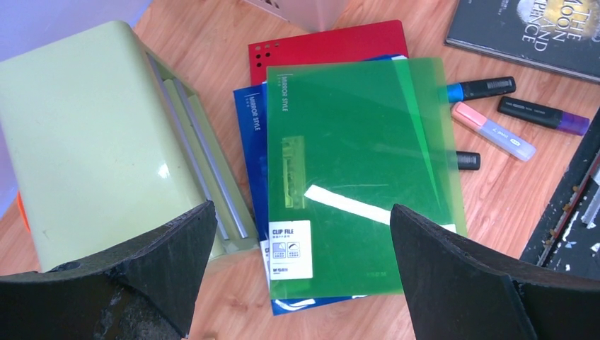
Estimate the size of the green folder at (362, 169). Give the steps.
Physical span ≈ 31.1 cm
Edge pixels: (357, 63), (370, 294)
Span in pixels = √((370 - 357)² + (294 - 63)²) = 231 px
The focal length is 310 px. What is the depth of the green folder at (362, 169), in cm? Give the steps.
Distance from the camera = focal length × physical span / span in pixels = 310 × 31.1 / 231 = 41.7 cm
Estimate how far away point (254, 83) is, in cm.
46.3
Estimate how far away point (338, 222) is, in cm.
39.1
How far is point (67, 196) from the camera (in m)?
0.276
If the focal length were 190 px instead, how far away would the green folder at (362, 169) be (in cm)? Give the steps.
Distance from the camera = focal length × physical span / span in pixels = 190 × 31.1 / 231 = 25.6 cm
